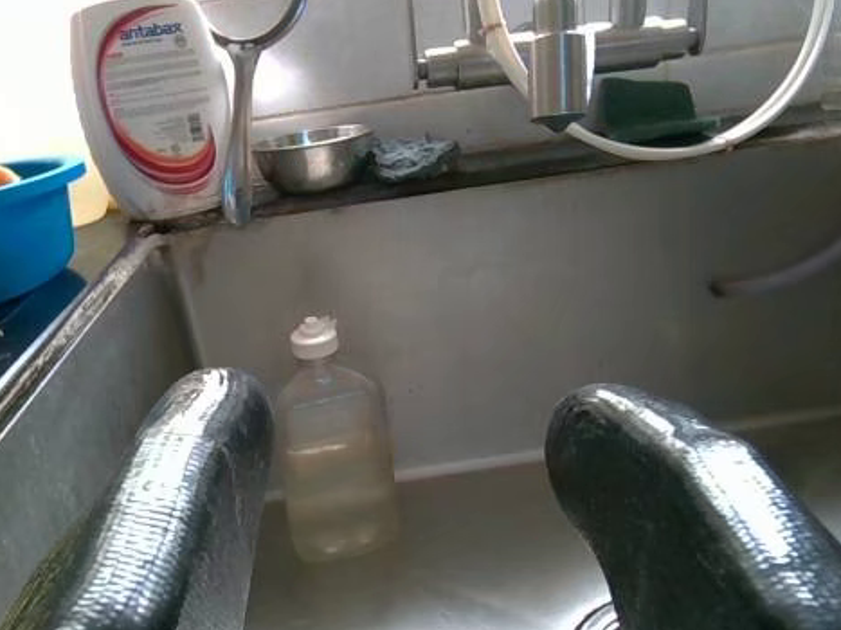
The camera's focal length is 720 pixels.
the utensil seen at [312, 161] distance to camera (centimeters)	47.5
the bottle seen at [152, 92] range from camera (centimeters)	45.0
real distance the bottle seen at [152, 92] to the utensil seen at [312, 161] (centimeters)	10.9
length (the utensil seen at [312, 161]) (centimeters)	7.5
